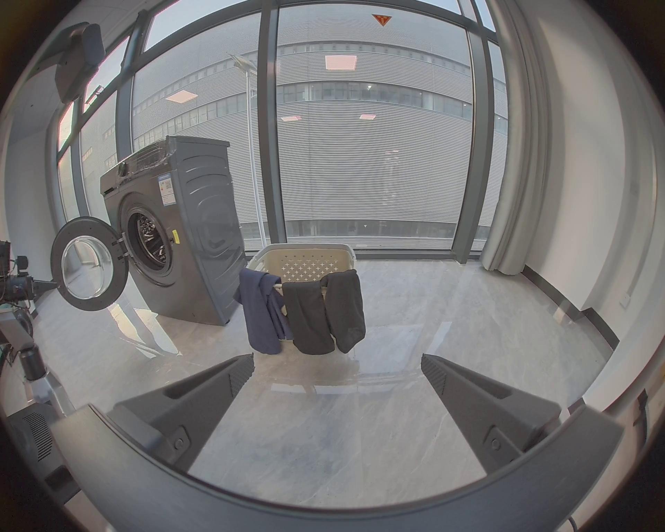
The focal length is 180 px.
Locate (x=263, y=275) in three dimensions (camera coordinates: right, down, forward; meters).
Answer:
(-0.215, 0.030, 0.536)

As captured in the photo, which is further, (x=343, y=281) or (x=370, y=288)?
(x=370, y=288)

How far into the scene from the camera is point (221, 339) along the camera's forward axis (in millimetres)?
717

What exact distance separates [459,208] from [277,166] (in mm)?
1440

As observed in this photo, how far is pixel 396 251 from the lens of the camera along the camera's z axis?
1.400 meters

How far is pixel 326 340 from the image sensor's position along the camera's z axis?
1.969 ft

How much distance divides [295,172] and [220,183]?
578 millimetres

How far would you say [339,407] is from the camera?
1.624ft

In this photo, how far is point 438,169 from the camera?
44.09 inches

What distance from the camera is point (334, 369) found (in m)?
0.623

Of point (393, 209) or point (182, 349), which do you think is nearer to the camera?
point (182, 349)

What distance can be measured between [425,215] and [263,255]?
1.223 meters

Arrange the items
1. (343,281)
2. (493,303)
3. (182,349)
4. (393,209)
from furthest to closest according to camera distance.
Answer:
(393,209) → (493,303) → (182,349) → (343,281)

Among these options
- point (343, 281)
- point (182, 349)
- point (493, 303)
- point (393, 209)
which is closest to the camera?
point (343, 281)

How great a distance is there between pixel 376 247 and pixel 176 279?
1.331 m

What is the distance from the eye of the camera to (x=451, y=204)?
48.93 inches

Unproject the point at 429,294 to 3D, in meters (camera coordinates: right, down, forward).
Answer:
(0.577, 0.174, 0.991)

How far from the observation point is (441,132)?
982mm

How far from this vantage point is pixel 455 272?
1.208m

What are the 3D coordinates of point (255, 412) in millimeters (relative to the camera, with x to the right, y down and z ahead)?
(-255, 483, 463)

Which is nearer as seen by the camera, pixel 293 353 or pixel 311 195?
pixel 293 353

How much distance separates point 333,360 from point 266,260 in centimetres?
49.2

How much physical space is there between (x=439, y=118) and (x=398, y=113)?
0.313 meters
